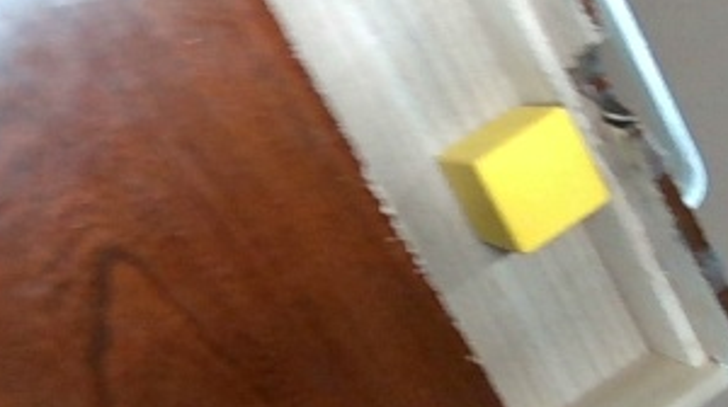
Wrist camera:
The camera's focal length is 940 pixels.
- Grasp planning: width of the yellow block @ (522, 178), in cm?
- 6.2 centimetres
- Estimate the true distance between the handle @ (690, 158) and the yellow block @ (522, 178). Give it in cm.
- 10.2 centimetres
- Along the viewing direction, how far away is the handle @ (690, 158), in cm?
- 45.7 centimetres
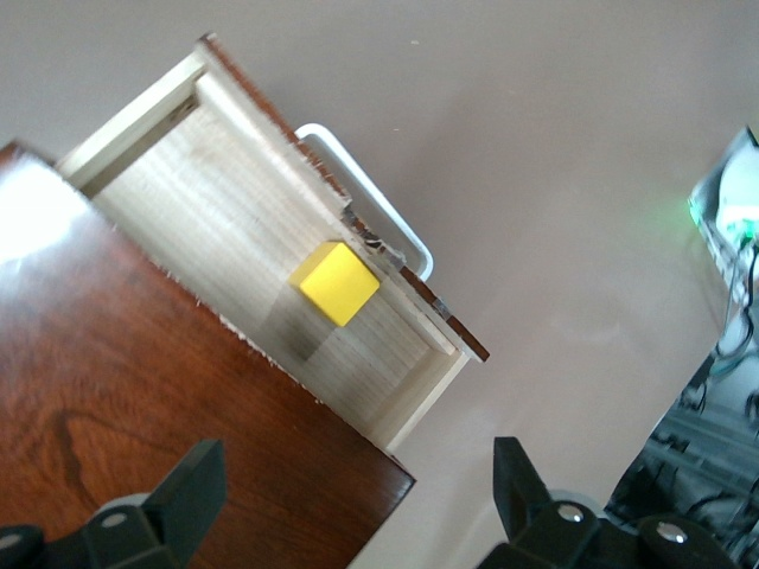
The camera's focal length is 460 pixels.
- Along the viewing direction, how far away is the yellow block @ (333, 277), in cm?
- 36.6 centimetres
